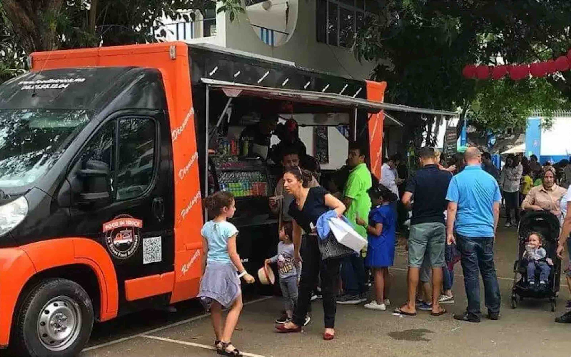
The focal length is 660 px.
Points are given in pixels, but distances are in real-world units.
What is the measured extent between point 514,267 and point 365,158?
2636mm

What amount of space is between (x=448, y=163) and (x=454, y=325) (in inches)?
177

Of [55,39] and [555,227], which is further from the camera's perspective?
[55,39]

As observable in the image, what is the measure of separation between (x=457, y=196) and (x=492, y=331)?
1.40 m

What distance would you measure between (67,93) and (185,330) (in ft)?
8.27

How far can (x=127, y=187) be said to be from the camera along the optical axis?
5777 mm

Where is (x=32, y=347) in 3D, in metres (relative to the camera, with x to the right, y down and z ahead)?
(-1.90, 1.27, 4.94)

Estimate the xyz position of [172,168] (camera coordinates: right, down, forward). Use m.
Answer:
(-1.06, -0.09, 6.19)

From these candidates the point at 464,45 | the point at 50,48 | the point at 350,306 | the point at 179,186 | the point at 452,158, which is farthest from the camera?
the point at 464,45

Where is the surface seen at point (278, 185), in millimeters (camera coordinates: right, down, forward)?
(-86, 78, 7566)

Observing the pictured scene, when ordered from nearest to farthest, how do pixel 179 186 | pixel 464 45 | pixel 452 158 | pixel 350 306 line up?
pixel 179 186 < pixel 350 306 < pixel 452 158 < pixel 464 45

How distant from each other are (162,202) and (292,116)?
185 inches

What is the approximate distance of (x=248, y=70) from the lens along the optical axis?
7.27 metres

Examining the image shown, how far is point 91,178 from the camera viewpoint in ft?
17.4

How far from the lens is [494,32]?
15.4 meters

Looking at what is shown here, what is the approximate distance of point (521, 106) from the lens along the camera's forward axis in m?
23.6

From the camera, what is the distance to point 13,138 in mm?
5605

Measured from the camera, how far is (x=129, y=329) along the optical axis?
256 inches

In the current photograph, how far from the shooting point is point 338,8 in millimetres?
15828

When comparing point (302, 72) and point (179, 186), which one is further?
point (302, 72)

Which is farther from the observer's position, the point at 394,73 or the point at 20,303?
the point at 394,73

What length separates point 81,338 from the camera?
534 centimetres

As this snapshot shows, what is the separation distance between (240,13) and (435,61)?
170 inches
